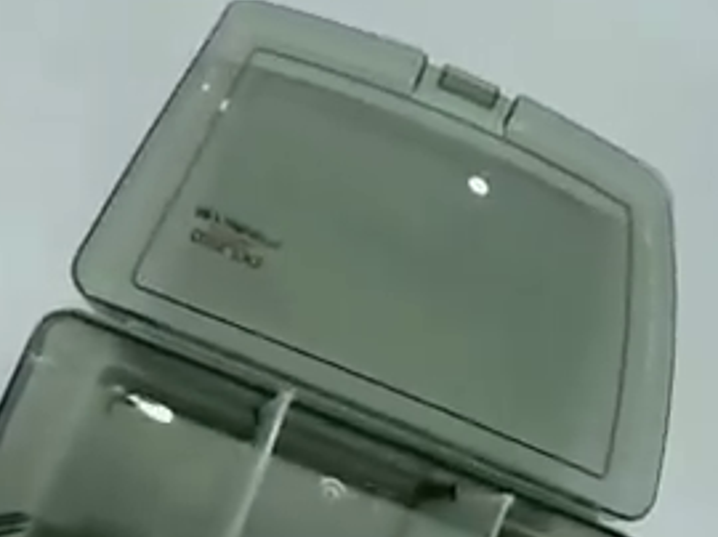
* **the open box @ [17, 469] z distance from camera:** 0.11 m
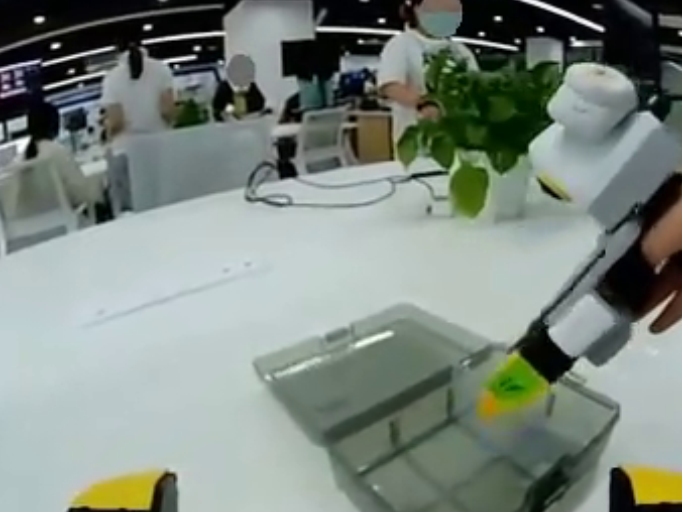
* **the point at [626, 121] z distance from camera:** 0.16 m
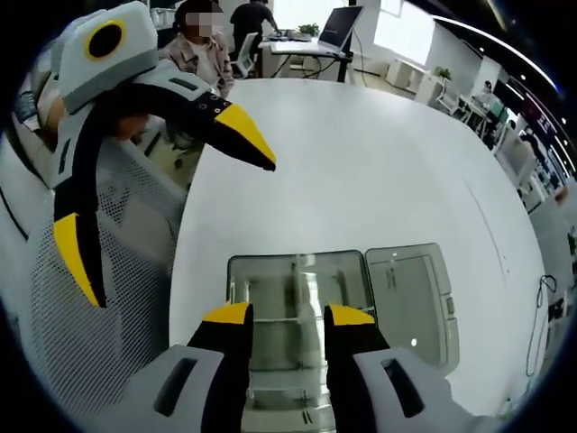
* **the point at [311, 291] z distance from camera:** 0.18 m
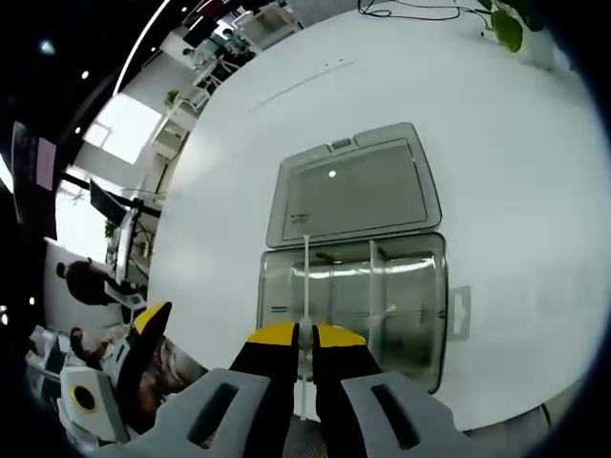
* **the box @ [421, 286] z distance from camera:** 0.15 m
